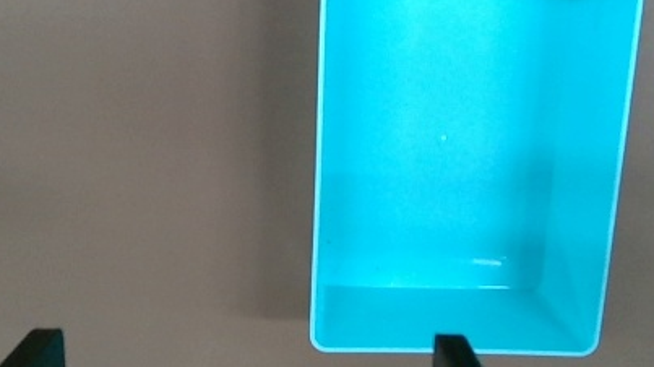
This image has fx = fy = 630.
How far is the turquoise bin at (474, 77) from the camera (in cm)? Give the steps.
Real size ≈ 25.3 cm
Edges: (317, 151), (622, 161)
Apparent size = √((622 - 317)² + (161 - 151)²) = 305 px
Depth = focal length · real size / apparent size = 630 · 25.3 / 305 = 52.3 cm
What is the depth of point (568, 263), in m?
0.557
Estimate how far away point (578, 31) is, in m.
0.562
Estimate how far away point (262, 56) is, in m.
0.568
